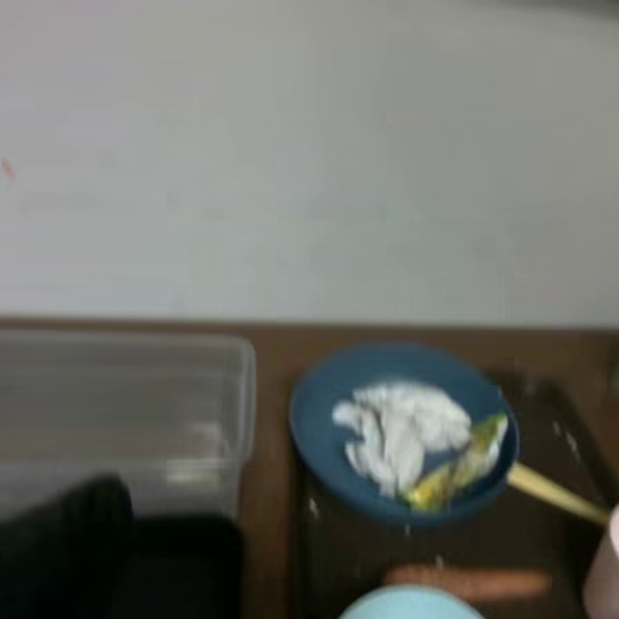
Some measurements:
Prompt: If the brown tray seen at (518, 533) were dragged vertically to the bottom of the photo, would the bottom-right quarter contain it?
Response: yes

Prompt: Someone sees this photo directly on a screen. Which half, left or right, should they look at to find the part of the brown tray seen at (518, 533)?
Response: right

